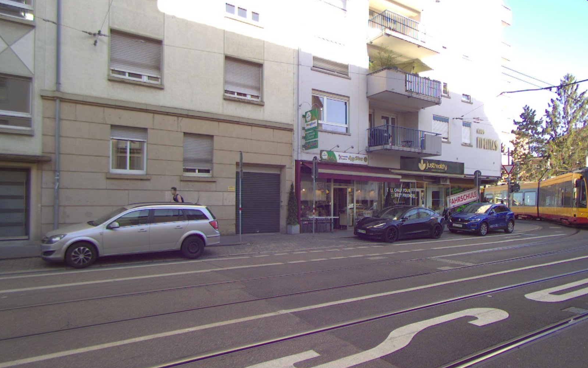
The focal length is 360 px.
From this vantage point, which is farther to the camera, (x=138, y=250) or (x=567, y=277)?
(x=138, y=250)

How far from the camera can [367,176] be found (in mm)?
18000

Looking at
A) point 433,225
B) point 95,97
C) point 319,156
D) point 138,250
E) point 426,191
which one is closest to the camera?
point 138,250

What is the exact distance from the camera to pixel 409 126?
2161cm

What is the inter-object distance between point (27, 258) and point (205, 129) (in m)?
7.22

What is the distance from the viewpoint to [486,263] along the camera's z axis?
27.1 ft

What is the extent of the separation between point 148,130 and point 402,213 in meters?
11.5

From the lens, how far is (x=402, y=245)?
1231cm

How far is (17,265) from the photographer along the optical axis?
8.66 metres

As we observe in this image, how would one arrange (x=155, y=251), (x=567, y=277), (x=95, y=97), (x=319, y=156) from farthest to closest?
1. (x=319, y=156)
2. (x=95, y=97)
3. (x=155, y=251)
4. (x=567, y=277)

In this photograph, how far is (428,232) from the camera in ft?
52.2

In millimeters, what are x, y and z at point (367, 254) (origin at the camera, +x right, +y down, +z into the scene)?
(2024, 1872, 9856)

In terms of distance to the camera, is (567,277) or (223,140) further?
(223,140)

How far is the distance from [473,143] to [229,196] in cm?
1774

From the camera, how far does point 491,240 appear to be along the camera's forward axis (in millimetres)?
13181

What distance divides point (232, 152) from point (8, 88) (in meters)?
8.34

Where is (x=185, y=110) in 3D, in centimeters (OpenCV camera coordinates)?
(-412, -269, 1413)

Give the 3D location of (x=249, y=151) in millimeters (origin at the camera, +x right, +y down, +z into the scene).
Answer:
(-1902, -1306, 15569)

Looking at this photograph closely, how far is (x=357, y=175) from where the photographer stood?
17.6 metres

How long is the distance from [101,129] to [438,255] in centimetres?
1150

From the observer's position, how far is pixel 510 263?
815 centimetres

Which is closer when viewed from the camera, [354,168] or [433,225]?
[433,225]

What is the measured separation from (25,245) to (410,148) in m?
16.5
